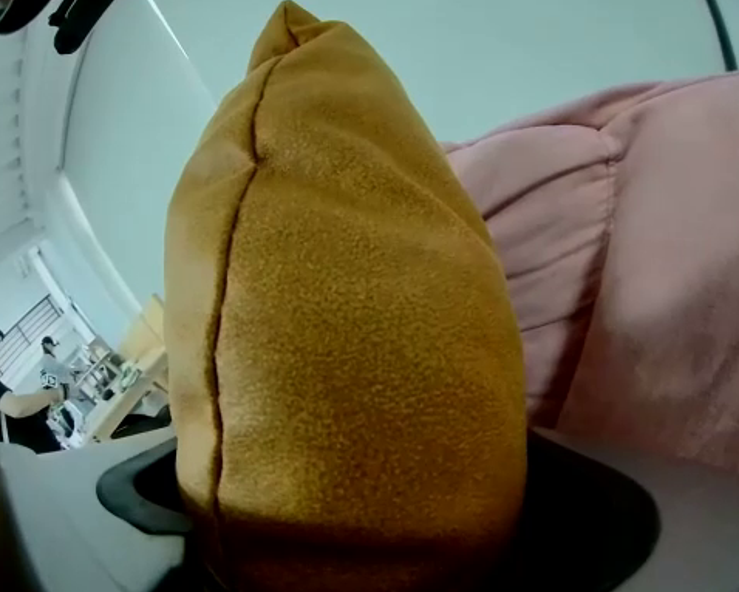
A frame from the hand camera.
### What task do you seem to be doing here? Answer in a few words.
Handling a cushion

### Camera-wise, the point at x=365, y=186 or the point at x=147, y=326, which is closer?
the point at x=365, y=186

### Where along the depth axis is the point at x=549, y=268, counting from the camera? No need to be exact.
13cm

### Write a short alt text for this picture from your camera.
Mustard cushion up close, pink one behind

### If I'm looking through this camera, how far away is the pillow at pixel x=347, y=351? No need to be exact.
5cm

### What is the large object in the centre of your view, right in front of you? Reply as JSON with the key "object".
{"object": "mustard-yellow pillow"}

